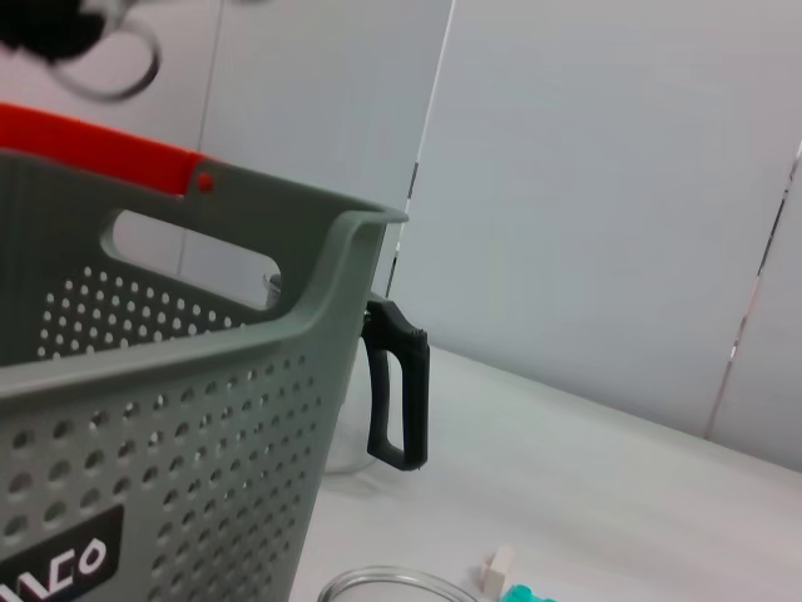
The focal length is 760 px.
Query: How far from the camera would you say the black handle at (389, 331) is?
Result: about 48.1 cm
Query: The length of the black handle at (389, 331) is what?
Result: about 10.4 cm
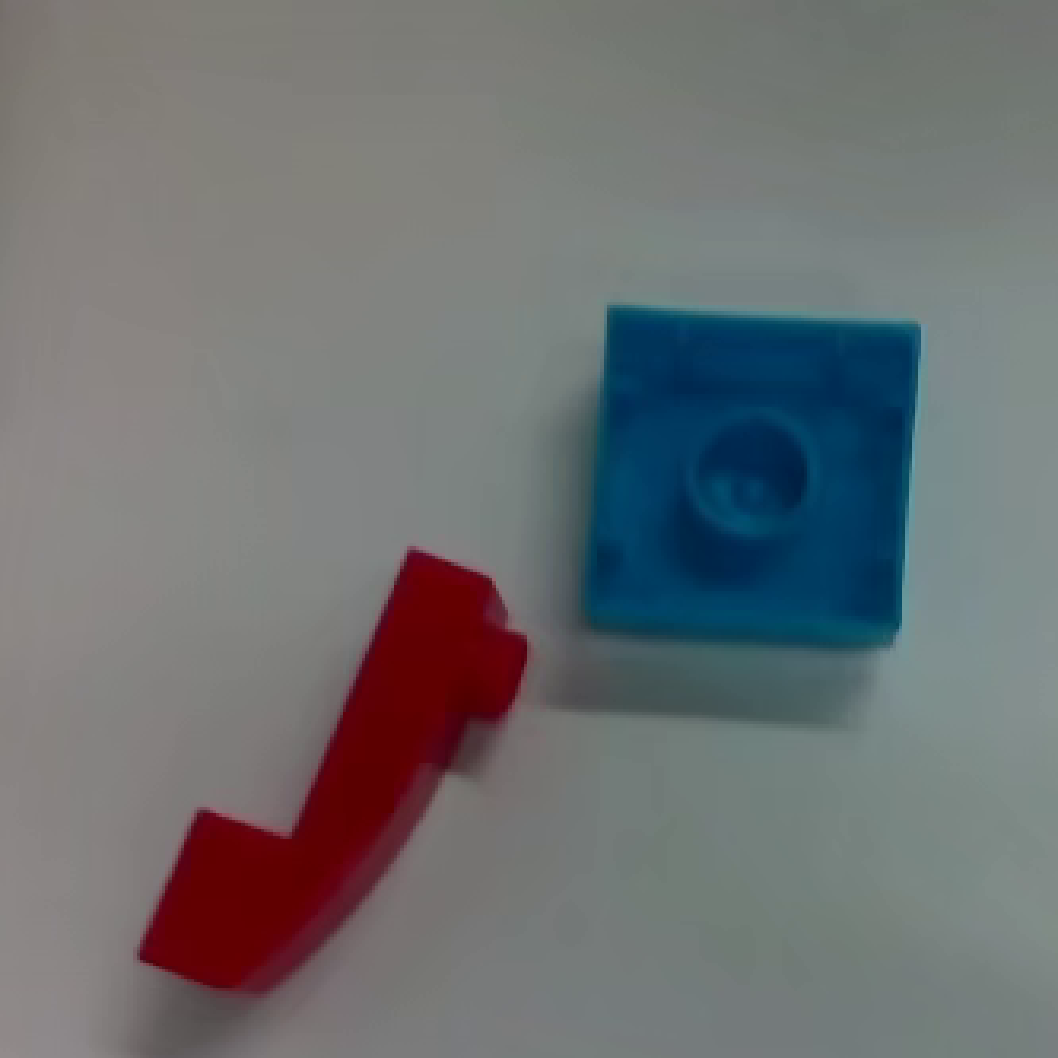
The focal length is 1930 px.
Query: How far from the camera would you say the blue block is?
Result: about 19.3 cm
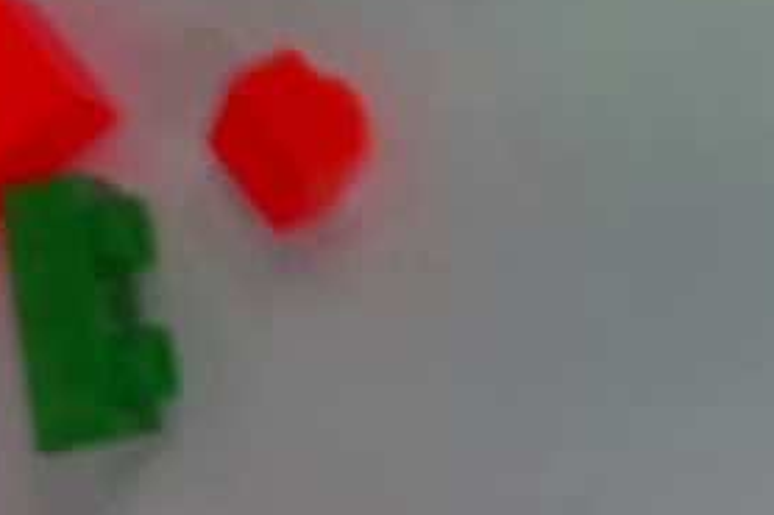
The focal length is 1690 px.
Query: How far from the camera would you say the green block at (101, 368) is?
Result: about 19.5 cm
